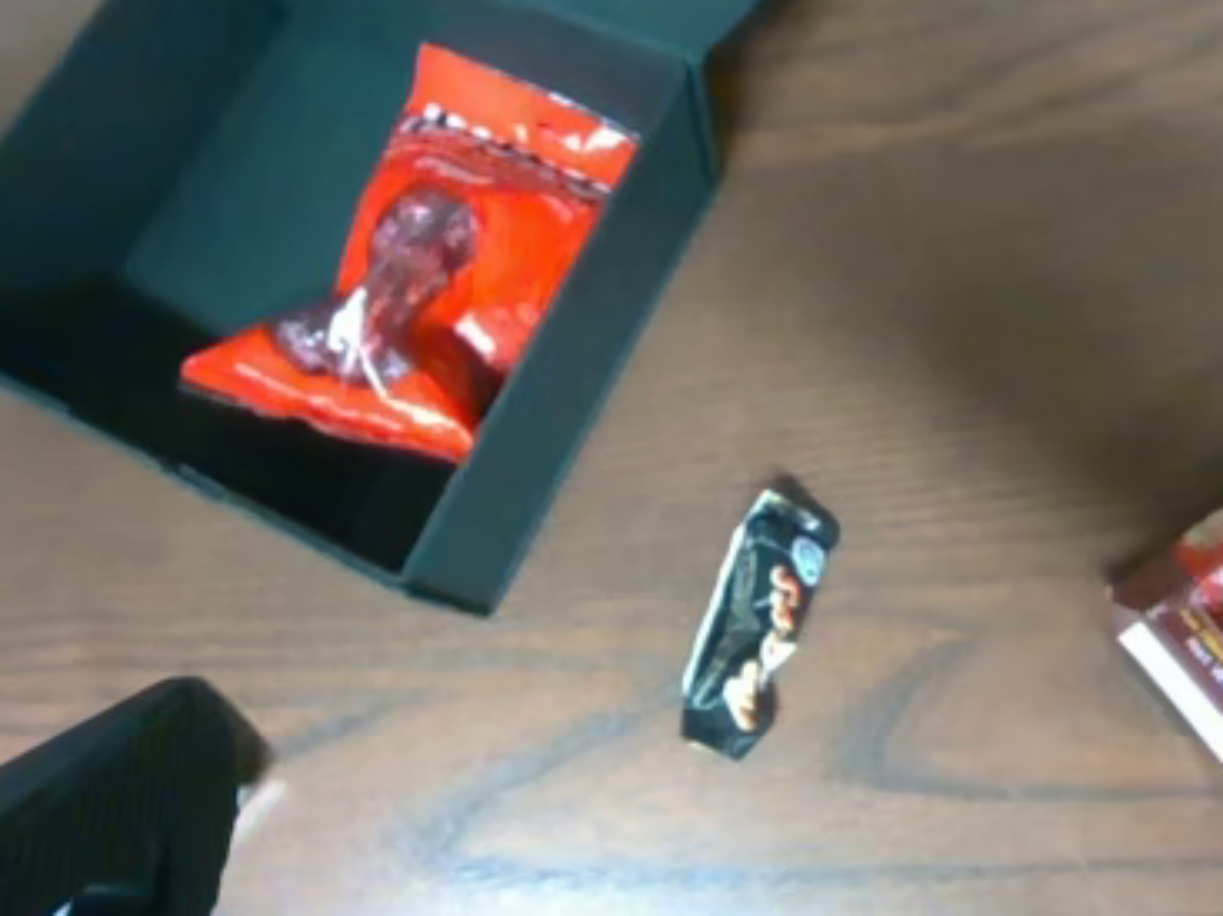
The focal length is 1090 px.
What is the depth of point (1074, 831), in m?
0.336
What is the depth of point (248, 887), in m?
0.343
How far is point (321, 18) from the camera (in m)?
0.424
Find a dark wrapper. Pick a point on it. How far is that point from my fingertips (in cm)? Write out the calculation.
Where the fingertips would meet: pixel (753, 768), depth ≈ 9.5 cm
Dark wrapper: pixel (784, 537), depth ≈ 35.0 cm
Forward = object depth - fingertip depth = 35.0 - 9.5 = 25.5 cm
Right of the fingertips ≈ 0.9 cm
Down from the fingertips ≈ 1.9 cm
Distance = √(forward² + right² + down²) = √(25.5² + 0.9² + 1.9²) = 25.6 cm
